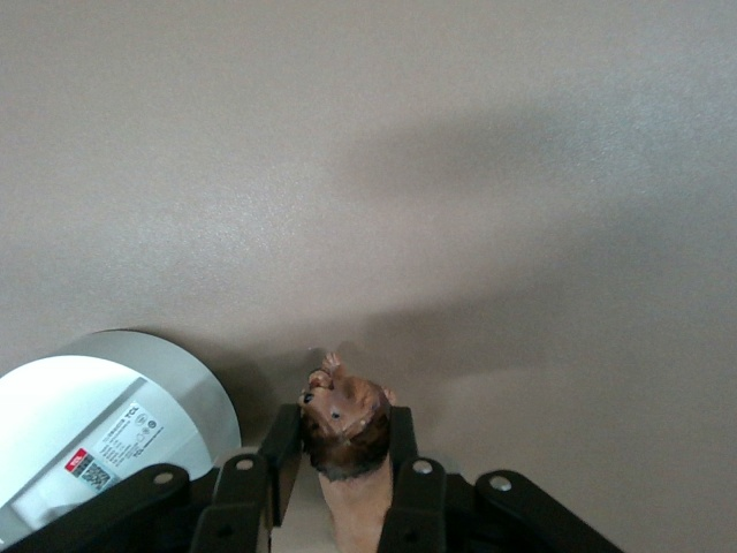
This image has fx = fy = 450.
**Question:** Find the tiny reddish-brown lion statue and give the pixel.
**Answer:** (346, 426)

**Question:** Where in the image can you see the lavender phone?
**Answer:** no lavender phone in this image

